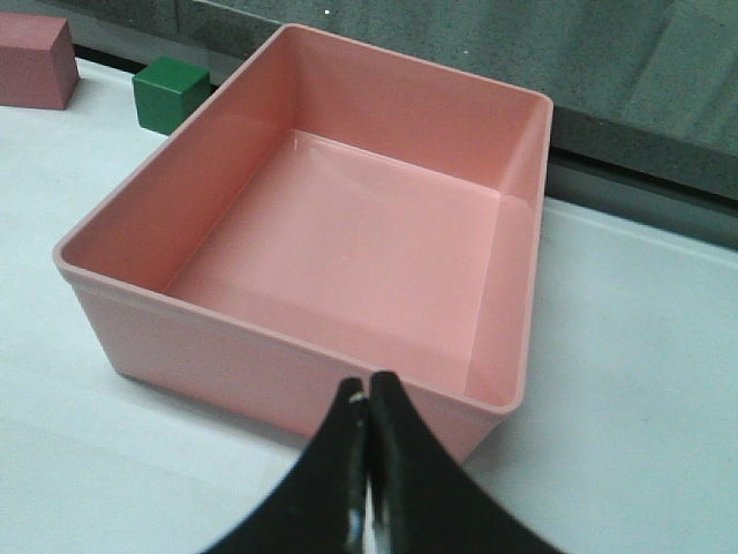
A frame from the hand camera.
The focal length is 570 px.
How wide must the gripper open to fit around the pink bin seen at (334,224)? approx. 238 millimetres
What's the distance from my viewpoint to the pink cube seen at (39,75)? approx. 497 millimetres
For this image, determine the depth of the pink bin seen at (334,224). approx. 471 millimetres
